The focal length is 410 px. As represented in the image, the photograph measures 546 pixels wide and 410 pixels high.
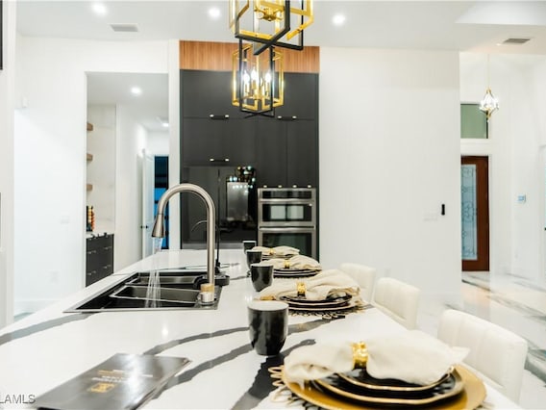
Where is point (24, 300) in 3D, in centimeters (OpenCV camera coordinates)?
(-283, 109, 474)

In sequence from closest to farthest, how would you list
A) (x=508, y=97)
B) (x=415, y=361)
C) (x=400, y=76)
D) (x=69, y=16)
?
(x=415, y=361), (x=69, y=16), (x=400, y=76), (x=508, y=97)

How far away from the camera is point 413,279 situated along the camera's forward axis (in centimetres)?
520

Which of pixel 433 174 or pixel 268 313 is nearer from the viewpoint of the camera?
pixel 268 313

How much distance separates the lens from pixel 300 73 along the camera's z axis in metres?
4.79

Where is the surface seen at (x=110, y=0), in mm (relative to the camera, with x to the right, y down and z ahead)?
(-1524, -1911, 3884)

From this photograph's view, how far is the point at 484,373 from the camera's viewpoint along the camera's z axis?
917 mm

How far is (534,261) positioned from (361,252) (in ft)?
11.8

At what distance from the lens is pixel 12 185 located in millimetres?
2770

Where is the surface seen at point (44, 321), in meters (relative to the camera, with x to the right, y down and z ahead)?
(-0.57, 0.29, 1.04)

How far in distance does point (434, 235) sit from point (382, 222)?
0.70 metres

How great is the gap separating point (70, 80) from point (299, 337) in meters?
4.85

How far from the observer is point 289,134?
15.5 feet

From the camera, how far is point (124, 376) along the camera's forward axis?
670 millimetres

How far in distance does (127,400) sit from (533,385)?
2.80 meters

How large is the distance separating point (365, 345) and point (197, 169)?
412 cm

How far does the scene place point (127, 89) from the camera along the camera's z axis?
17.7ft

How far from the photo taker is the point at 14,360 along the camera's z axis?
0.76 meters

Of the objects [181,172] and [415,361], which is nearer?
[415,361]

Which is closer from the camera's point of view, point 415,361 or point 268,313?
point 415,361

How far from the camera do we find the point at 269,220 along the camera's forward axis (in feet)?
15.0

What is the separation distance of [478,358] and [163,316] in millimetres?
772

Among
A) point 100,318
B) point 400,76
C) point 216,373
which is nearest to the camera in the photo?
point 216,373
